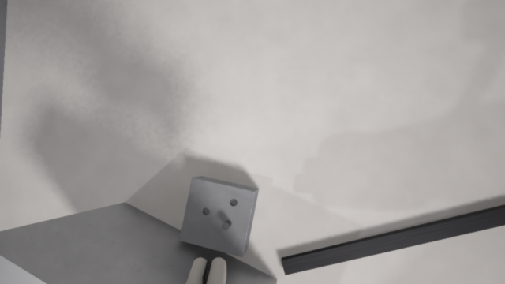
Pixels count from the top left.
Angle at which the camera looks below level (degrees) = 80
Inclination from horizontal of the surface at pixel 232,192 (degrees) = 0
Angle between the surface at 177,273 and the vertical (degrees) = 0
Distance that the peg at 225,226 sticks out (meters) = 0.01
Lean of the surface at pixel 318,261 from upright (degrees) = 90
